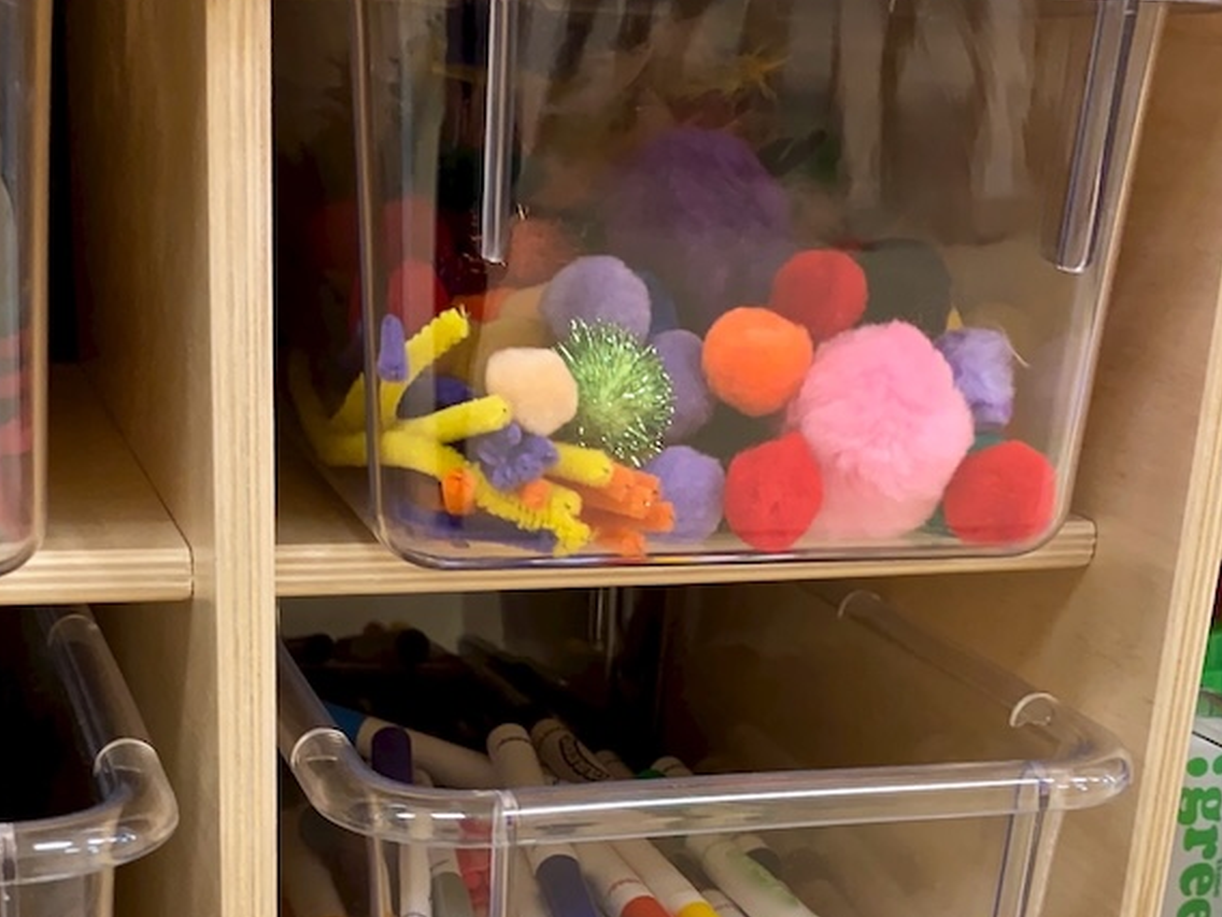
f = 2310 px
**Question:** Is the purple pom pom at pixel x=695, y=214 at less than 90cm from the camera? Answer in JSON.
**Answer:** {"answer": true}

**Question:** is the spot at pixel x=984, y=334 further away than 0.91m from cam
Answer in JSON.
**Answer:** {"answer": false}

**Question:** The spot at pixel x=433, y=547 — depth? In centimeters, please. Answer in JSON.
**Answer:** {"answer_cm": 56.7}

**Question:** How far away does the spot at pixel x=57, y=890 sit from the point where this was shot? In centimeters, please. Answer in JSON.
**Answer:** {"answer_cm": 57.7}

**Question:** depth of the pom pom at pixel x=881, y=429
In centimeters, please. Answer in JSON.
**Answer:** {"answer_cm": 57.6}

